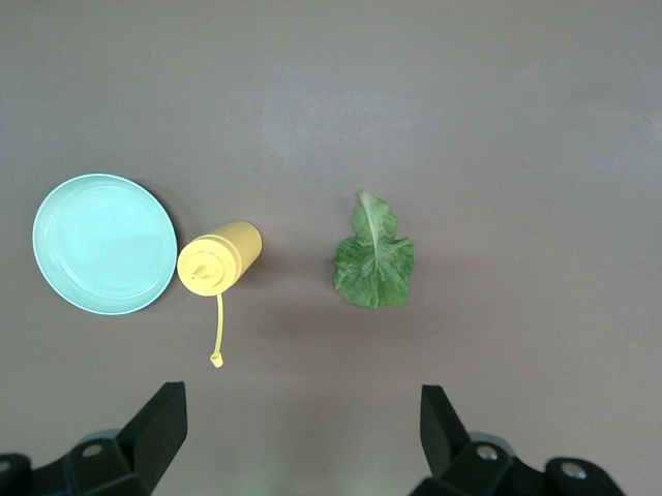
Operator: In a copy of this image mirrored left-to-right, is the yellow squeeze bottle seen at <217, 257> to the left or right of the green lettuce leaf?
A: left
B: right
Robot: B
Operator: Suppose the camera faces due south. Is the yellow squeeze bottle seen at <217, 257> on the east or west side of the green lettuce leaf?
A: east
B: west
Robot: A
